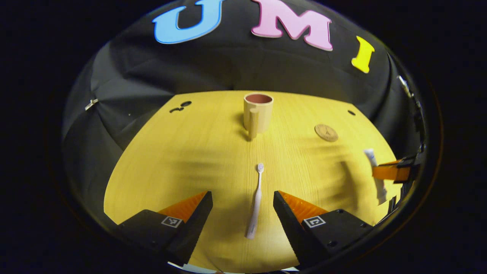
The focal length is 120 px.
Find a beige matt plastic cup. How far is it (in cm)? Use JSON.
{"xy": [263, 105], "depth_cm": 27.2}
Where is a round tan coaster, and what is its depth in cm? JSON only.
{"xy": [325, 131], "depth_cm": 33.8}
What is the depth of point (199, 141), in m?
0.317
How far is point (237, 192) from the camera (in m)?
0.215
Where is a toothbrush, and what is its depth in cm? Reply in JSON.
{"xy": [252, 225], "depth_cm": 16.0}
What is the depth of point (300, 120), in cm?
38.3
